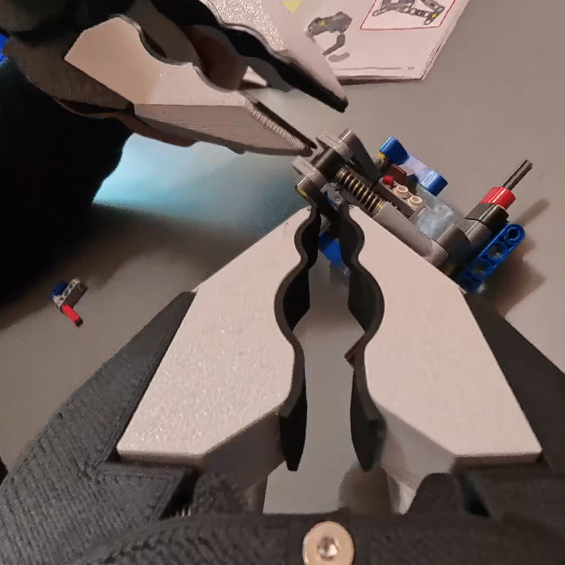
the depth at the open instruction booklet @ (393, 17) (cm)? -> 26.8
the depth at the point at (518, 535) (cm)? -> 5.1
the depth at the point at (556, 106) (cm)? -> 17.5
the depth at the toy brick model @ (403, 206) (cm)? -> 13.9
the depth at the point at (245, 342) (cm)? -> 8.4
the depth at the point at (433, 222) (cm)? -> 13.1
